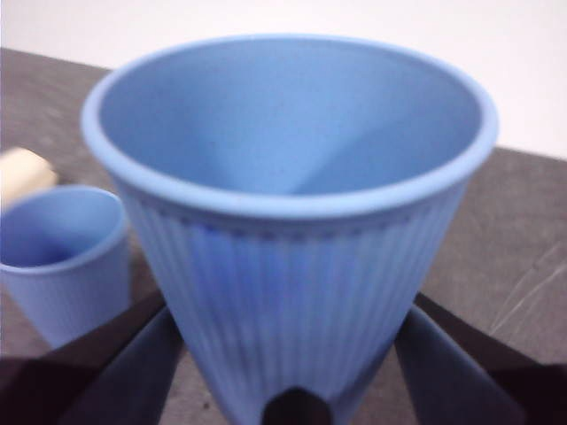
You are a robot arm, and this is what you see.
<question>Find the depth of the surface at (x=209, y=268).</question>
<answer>6 centimetres.</answer>
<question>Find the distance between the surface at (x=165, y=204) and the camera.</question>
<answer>6 centimetres.</answer>
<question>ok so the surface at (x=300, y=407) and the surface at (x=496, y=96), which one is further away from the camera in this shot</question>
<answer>The surface at (x=496, y=96).</answer>
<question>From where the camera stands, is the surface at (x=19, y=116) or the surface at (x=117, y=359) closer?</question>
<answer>The surface at (x=117, y=359).</answer>
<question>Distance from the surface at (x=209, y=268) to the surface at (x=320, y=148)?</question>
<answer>7 centimetres.</answer>
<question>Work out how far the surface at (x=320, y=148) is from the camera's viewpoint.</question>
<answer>12 centimetres.</answer>
